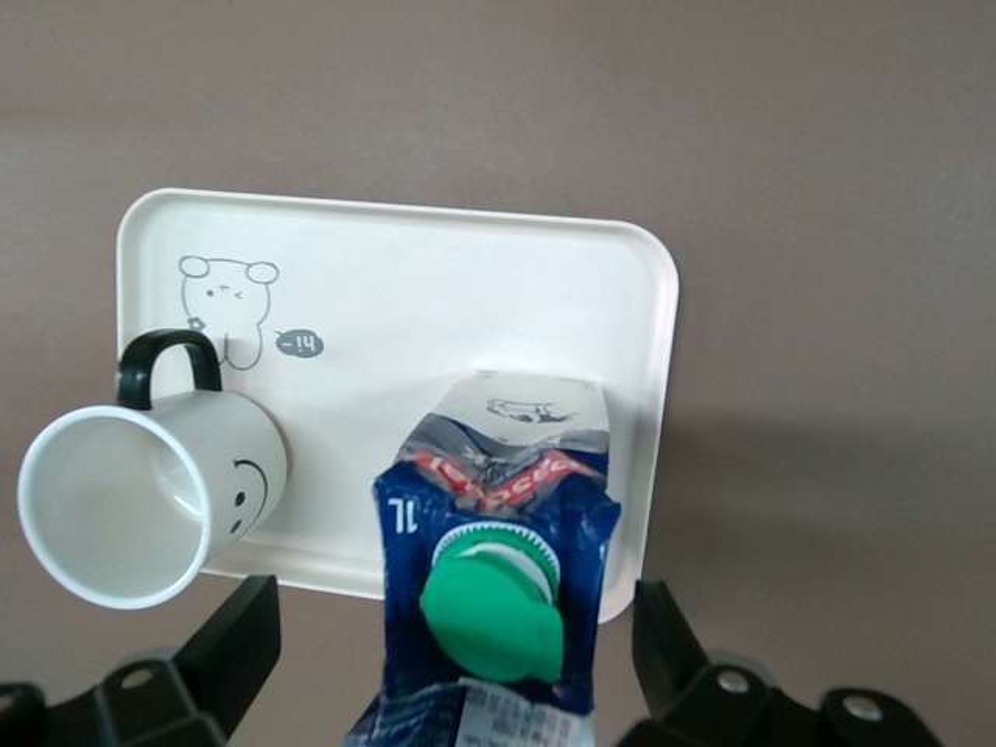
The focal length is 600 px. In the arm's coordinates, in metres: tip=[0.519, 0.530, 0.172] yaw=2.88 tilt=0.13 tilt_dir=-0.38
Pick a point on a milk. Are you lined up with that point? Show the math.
Milk: pixel (498, 545)
Spot straight below the gripper: (462, 595)
Error right in the image ≈ 0.013 m
Error up in the image ≈ 0.022 m
Image right, in the arm's axes = (cos(yaw), sin(yaw)) = (cos(2.88), sin(2.88)) = (-0.966, 0.259)
Image up, in the arm's axes = (-sin(yaw), cos(yaw)) = (-0.259, -0.966)
Move = error right × image right + error up × image up = 0.013 × (-0.966, 0.259) + 0.022 × (-0.259, -0.966) = (-0.018, -0.018) m
Goal = tip + move = (0.519, 0.530) + (-0.018, -0.018) = (0.501, 0.512) m
Length of the move = √((-0.018)² + (-0.018)²) = 0.025 m
Lined up (within 0.02 m)? 0.025 ≥ 0.02, so no
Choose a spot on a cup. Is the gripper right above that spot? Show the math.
Cup: pixel (157, 498)
Spot straight below the gripper: (462, 595)
Error right in the image ≈ -0.208 m
Error up in the image ≈ -0.026 m (as if seen from straight overhead; perspective puts the point's pixel above the landing spot)
Image right, in the arm's axes = (cos(yaw), sin(yaw)) = (cos(2.88), sin(2.88)) = (-0.966, 0.259)
Image up, in the arm's axes = (-sin(yaw), cos(yaw)) = (-0.259, -0.966)
Move = error right × image right + error up × image up = -0.208 × (-0.966, 0.259) + (-0.026) × (-0.259, -0.966) = (0.208, -0.029) m
Goal = tip + move = (0.519, 0.530) + (0.208, -0.029) = (0.727, 0.501) m
Length of the move = √(0.208² + (-0.029)²) = 0.210 m
Lined up (within 0.02 m)? 0.210 ≥ 0.02, so no
